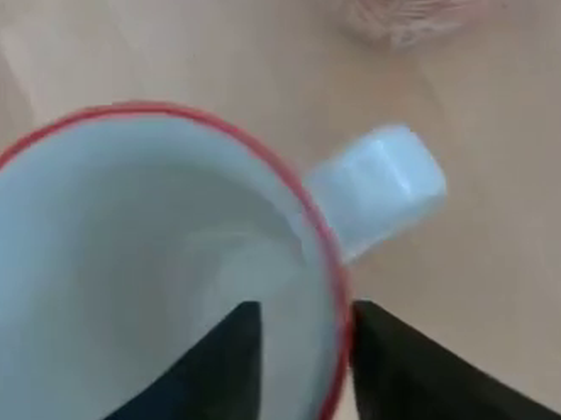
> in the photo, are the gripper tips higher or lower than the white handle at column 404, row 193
Lower
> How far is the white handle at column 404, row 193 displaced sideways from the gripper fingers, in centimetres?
Right 2.2 cm
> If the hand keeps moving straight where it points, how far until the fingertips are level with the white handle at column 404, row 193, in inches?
0.6 in
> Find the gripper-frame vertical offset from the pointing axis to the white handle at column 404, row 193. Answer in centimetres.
Up 2.2 cm
